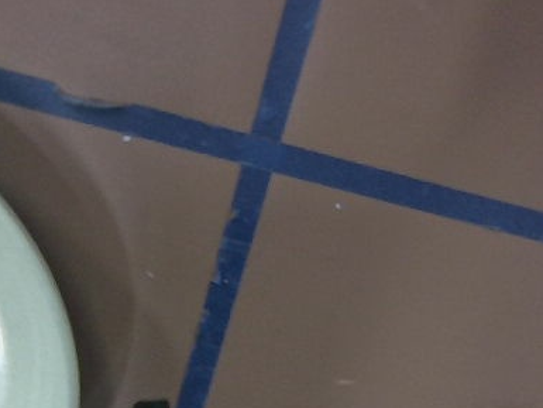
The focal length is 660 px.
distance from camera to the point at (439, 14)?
0.195 meters.
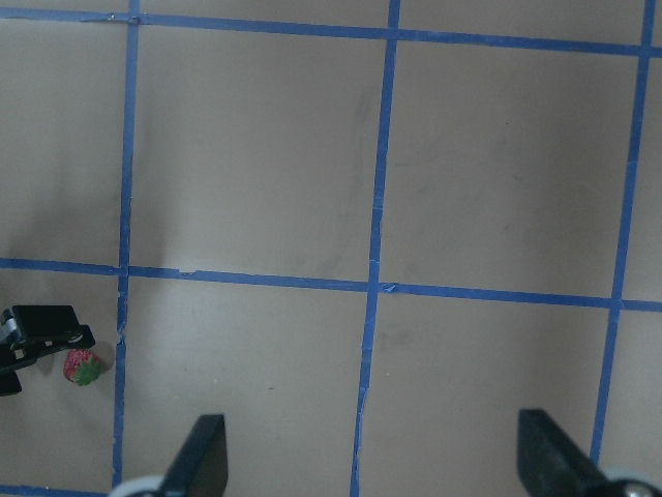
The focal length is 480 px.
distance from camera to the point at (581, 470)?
0.111 meters.
